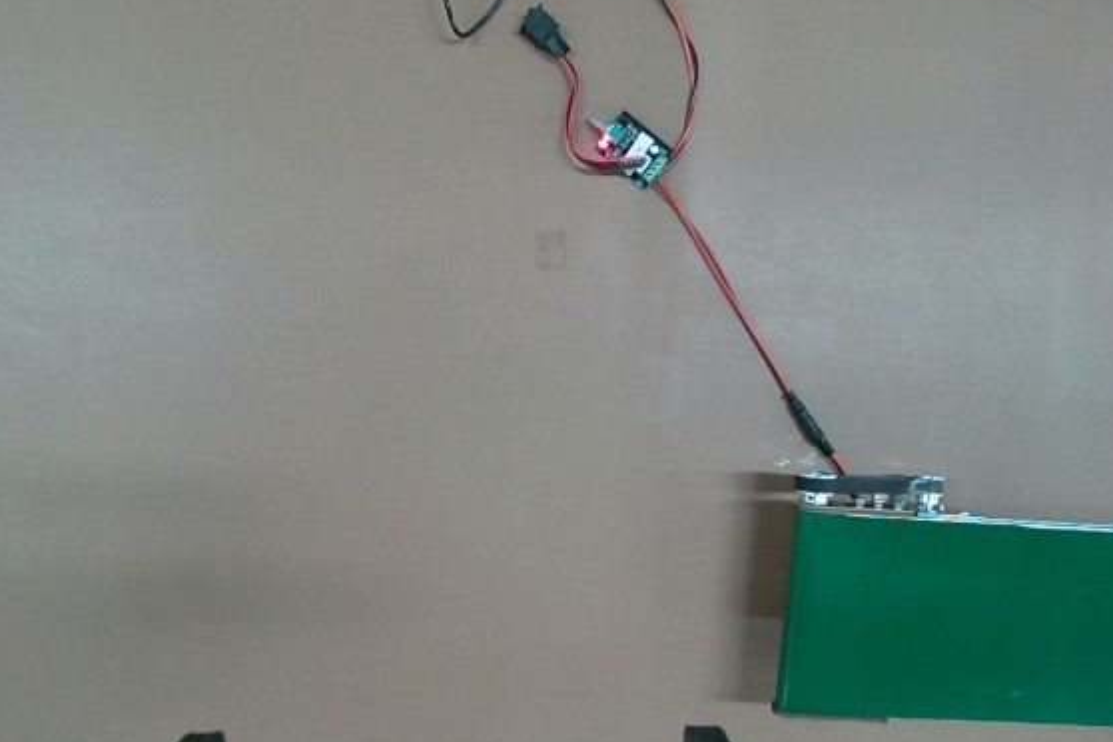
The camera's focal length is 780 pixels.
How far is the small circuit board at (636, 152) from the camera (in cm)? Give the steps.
Physical size ≈ 6.3 cm
Edges: (594, 119), (661, 172)
Size in pixels = √((661 − 594)² + (172 − 119)²) = 85 px
Depth = focal length × physical size ÷ size in pixels = 780 × 6.3 ÷ 85 = 57.8 cm
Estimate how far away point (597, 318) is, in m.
0.588
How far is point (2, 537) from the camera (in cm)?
59.3
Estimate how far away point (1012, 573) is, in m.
0.549
